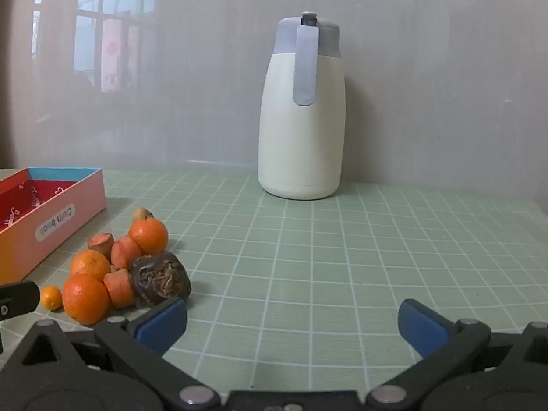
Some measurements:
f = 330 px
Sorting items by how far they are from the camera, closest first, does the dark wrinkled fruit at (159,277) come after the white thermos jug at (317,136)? No
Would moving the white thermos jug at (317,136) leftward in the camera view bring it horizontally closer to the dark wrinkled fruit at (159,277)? Yes
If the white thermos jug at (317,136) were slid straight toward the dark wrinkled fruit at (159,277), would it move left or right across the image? Left
